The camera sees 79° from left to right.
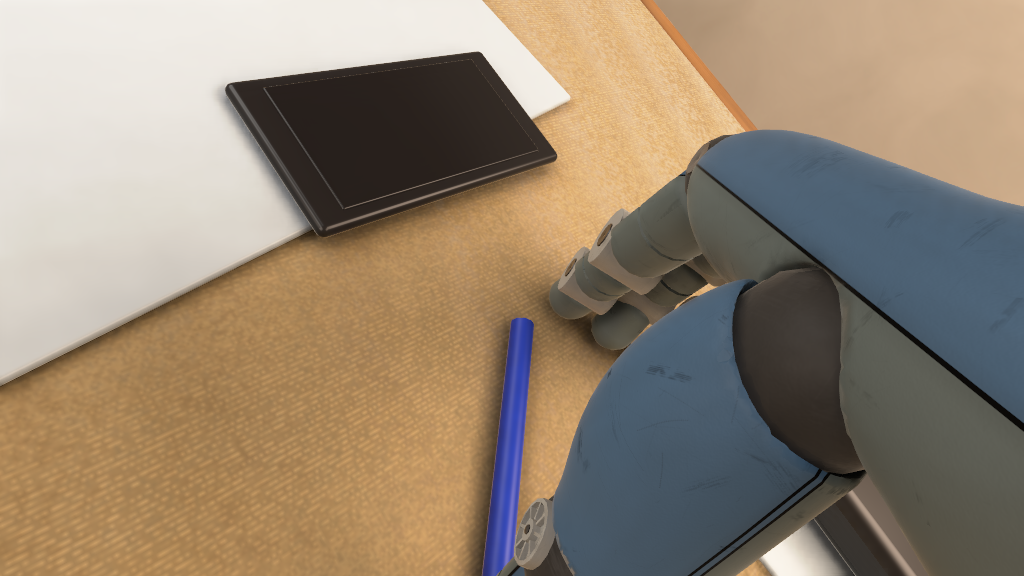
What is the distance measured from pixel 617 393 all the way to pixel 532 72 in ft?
1.132

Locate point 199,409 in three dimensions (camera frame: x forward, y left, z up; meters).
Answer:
(0.226, 0.114, -0.044)

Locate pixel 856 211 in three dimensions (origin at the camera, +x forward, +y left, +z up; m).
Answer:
(0.112, -0.062, 0.014)

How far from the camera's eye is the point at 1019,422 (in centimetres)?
7.0

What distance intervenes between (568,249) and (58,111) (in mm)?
250

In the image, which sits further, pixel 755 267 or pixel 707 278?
pixel 707 278

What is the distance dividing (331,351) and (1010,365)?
0.232 m

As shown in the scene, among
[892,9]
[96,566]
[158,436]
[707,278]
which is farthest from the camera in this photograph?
[892,9]

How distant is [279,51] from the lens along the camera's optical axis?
1.061 ft

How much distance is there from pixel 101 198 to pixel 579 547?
224mm

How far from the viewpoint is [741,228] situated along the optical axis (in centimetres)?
14.3

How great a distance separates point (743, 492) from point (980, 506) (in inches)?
1.70

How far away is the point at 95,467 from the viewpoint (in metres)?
0.202

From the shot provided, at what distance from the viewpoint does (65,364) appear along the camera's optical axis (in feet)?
0.696

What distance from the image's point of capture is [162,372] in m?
0.226

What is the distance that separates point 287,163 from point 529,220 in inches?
5.44

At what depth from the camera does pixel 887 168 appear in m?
0.121

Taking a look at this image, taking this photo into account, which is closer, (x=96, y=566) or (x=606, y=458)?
(x=606, y=458)

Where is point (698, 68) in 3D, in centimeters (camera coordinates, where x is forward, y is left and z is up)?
(58.2, -17.6, 20.7)

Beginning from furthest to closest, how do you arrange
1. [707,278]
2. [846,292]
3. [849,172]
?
[707,278] → [849,172] → [846,292]

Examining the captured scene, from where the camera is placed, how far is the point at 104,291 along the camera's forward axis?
0.225 meters

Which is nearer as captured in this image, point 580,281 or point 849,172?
point 849,172

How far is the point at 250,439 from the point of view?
0.229 metres
